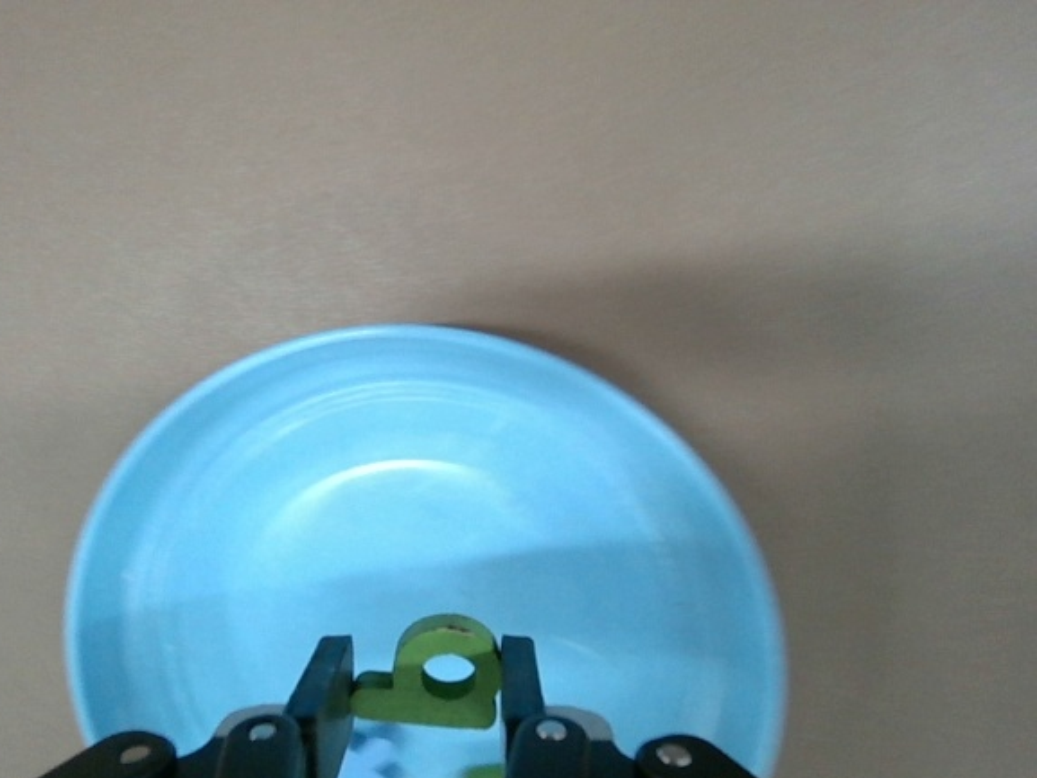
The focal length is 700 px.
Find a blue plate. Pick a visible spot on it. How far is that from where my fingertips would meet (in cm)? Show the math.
Where the fingertips would meet: pixel (423, 702), depth ~ 16.4 cm
Blue plate: pixel (360, 484), depth ~ 20.5 cm
Ahead = object depth - fingertip depth = 20.5 - 16.4 = 4.1 cm
Right of the fingertips ~ -2.1 cm
Down from the fingertips ~ -4.9 cm
Straight-line distance = sqrt(ahead**2 + right**2 + down**2) = sqrt(4.1**2 + (-2.1)**2 + (-4.9)**2) = 6.7 cm
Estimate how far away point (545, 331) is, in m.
0.196
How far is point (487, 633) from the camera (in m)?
0.150
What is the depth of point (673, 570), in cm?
19.7
